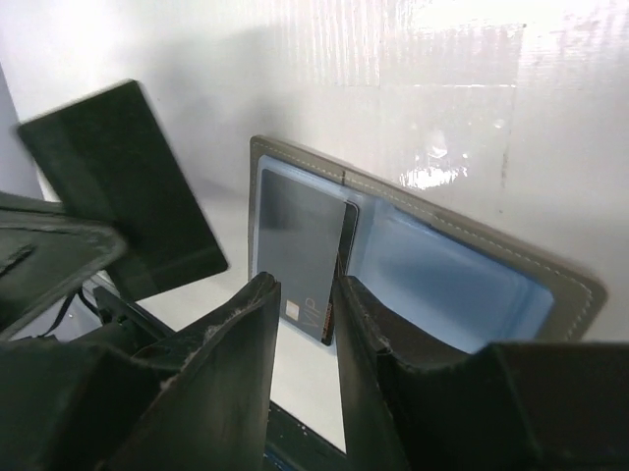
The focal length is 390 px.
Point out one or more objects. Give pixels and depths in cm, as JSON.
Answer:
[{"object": "black credit card", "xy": [123, 187], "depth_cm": 15.6}, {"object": "silvery-grey credit card", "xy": [297, 246], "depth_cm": 19.7}]

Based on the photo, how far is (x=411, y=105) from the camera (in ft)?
0.462

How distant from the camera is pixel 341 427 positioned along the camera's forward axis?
23.7cm

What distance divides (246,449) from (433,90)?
0.123 meters

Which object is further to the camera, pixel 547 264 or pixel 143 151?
pixel 143 151

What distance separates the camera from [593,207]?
0.114 metres

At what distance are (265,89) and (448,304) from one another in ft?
0.421

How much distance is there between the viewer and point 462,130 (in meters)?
0.132

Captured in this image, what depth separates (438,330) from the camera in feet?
0.512

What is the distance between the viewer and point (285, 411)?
276 millimetres

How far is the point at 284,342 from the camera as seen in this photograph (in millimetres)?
246

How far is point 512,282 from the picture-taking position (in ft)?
0.432

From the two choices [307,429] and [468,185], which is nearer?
[468,185]

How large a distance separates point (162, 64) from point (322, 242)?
15.4 cm

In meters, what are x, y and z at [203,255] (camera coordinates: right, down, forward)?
(-0.048, 0.010, 0.171)

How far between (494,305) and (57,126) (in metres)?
0.176

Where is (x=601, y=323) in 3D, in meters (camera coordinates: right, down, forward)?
(0.092, 0.029, 0.121)

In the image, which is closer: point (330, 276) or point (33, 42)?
point (330, 276)
